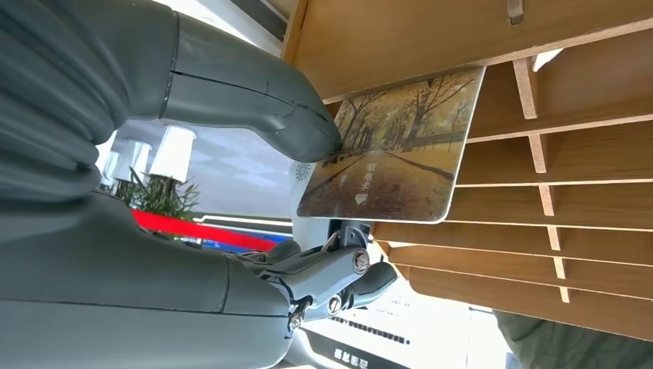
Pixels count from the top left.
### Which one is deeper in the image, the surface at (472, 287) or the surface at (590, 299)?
the surface at (472, 287)

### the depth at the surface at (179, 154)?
283.0 cm

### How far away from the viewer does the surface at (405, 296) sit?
587.0 cm

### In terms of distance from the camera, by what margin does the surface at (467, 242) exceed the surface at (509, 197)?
2.6 cm

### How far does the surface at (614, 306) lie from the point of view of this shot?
17.8 cm

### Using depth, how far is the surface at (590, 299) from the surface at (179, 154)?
301.5 cm

